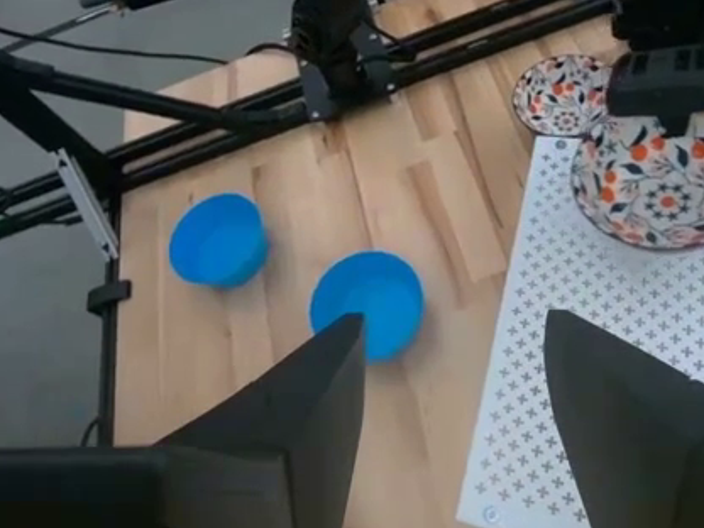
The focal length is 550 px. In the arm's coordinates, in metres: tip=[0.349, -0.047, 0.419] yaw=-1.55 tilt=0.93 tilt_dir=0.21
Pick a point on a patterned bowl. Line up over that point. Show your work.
Patterned bowl: at (671, 188)
Where the gripper would land: (535, 498)
Gap right in the image ≈ 0.121 m
Gap up in the image ≈ 0.196 m
Image right, in the arm's axes = (cos(yaw), sin(yaw)) = (cos(-1.55), sin(-1.55)) = (0.021, -1.000)
Image up, in the arm's axes = (-sin(yaw), cos(yaw)) = (1.000, 0.021)
Move = gap right × image right + gap up × image up = 0.121 × (0.021, -1.000) + 0.196 × (1.000, 0.021) = (0.199, -0.117) m
New position = tip + move = (0.349, -0.047) + (0.199, -0.117) = (0.548, -0.164) m
Length of the move = √(0.199² + (-0.117)²) = 0.231 m
Lined up before moving (within 0.02 m)? 0.231 ≥ 0.02, so no
